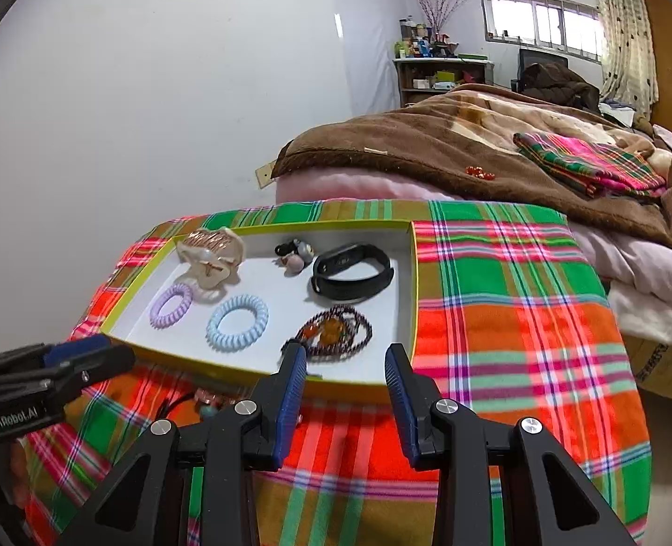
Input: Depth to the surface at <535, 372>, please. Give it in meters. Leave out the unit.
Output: 0.14
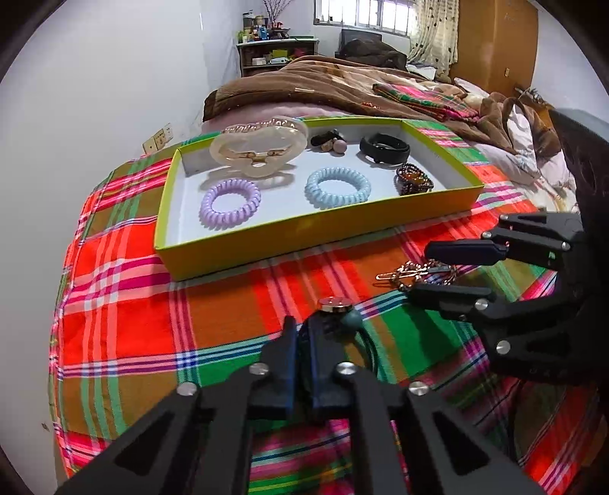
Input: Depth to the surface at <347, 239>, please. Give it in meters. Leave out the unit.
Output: 0.16
